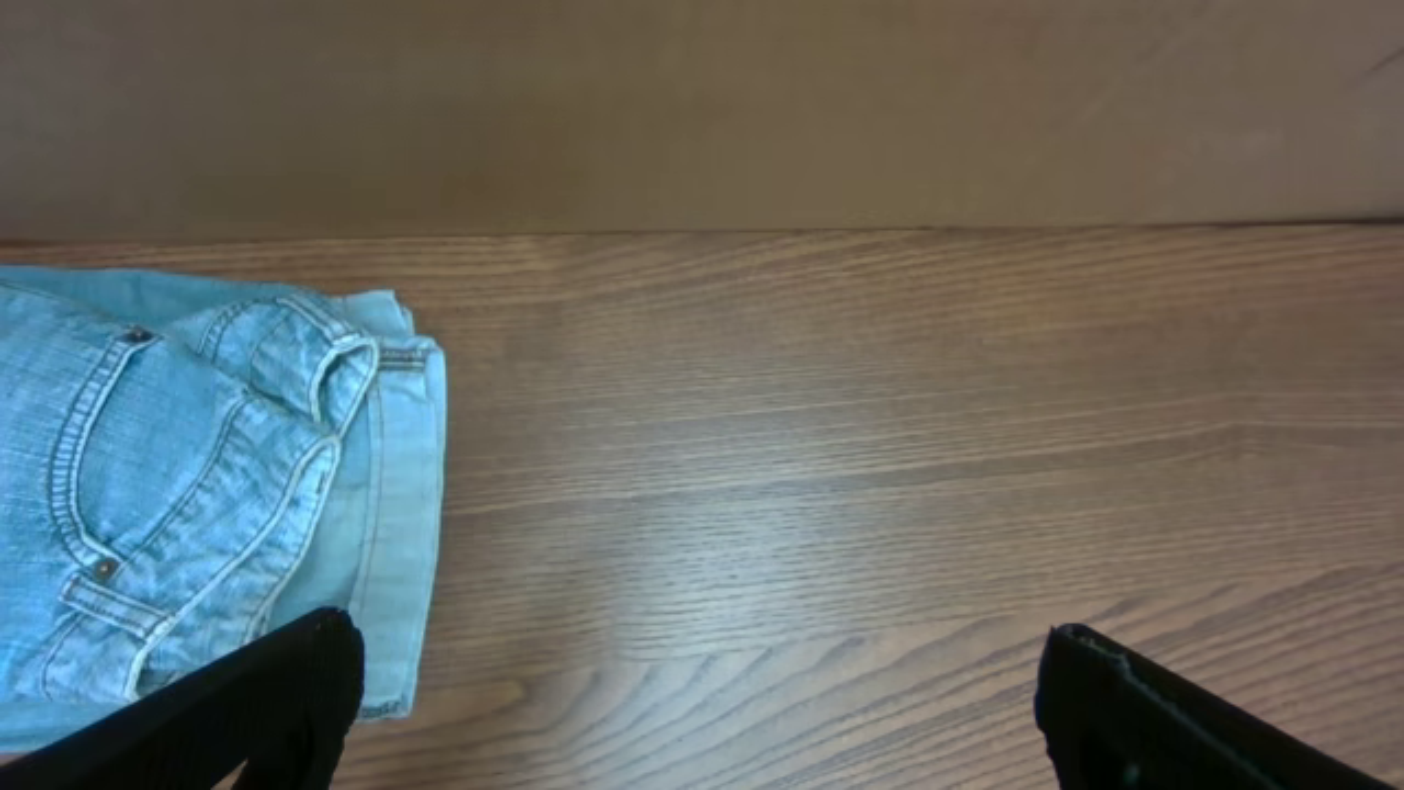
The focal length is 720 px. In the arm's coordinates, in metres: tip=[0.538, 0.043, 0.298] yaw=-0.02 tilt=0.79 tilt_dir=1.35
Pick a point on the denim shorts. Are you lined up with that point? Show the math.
Denim shorts: at (222, 409)
Spot straight below the gripper: (591, 634)
Error right in the image ≈ -0.175 m
Error up in the image ≈ 0.097 m
Image right, in the arm's axes = (cos(yaw), sin(yaw)) = (cos(-0.02), sin(-0.02)) = (1.000, -0.020)
Image up, in the arm's axes = (-sin(yaw), cos(yaw)) = (0.020, 1.000)
Move = error right × image right + error up × image up = -0.175 × (1.000, -0.020) + 0.097 × (0.020, 1.000) = (-0.173, 0.101) m
Goal = tip + move = (0.538, 0.043) + (-0.173, 0.101) = (0.365, 0.144) m
Distance to move = √((-0.173)² + 0.101²) = 0.200 m
Lined up (within 0.02 m)? 0.200 ≥ 0.02, so no
